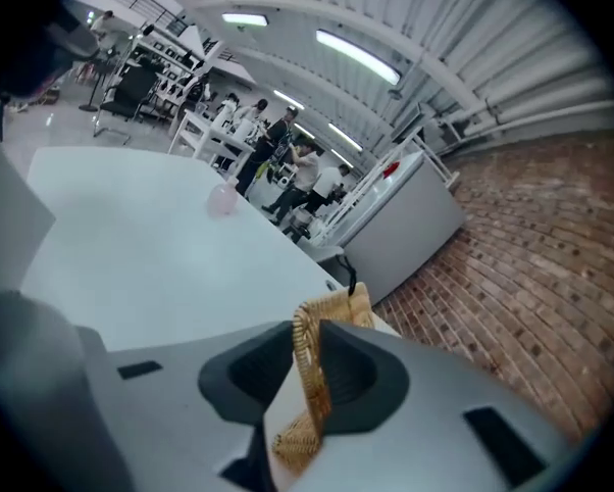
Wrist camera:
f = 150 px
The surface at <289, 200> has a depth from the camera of 2.605 m.
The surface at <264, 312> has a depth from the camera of 0.269 m.
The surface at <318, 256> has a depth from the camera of 0.719 m.
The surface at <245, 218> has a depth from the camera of 0.468 m.
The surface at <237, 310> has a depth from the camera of 0.235 m.
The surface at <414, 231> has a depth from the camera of 0.833 m.
